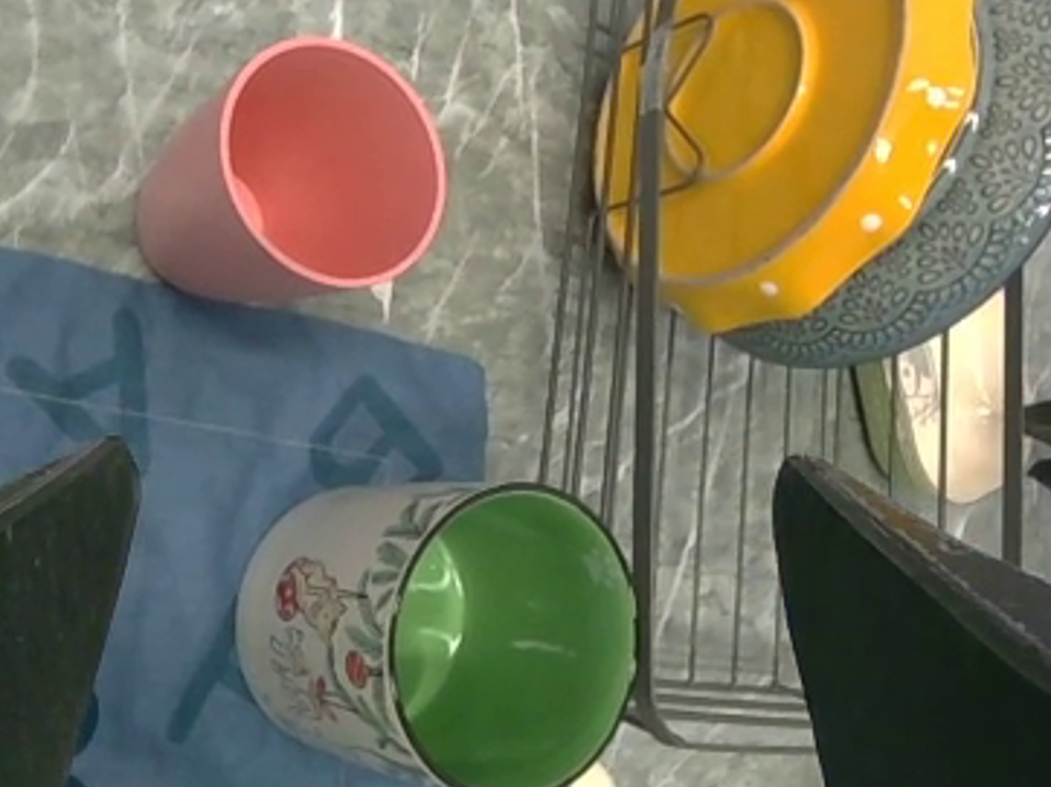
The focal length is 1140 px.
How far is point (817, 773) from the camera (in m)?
0.613
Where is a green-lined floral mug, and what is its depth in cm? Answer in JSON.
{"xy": [436, 634], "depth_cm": 45.3}
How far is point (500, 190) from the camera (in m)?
0.526
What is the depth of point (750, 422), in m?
0.615
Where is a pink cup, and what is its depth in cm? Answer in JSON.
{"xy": [303, 184], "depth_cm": 41.6}
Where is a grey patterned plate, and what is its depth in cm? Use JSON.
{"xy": [994, 216], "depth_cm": 42.3}
